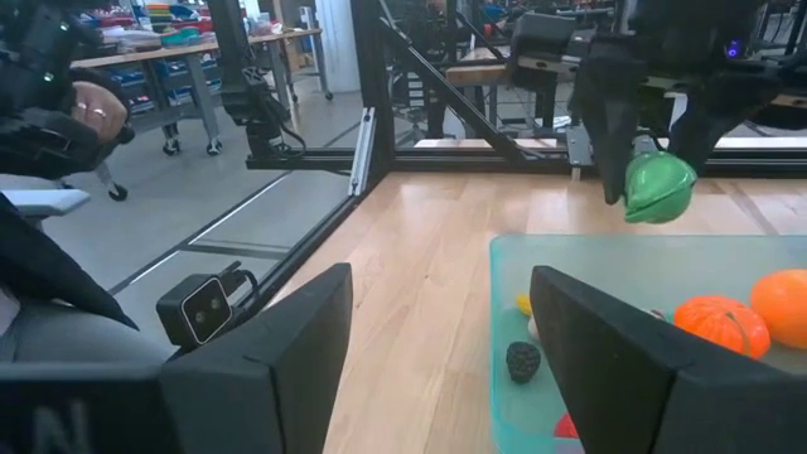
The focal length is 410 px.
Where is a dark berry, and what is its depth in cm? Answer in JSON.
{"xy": [522, 352], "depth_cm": 28.2}
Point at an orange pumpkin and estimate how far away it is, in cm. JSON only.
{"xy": [713, 315], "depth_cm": 27.1}
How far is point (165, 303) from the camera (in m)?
0.311
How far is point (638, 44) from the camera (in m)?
0.235
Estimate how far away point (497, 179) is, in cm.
62.0
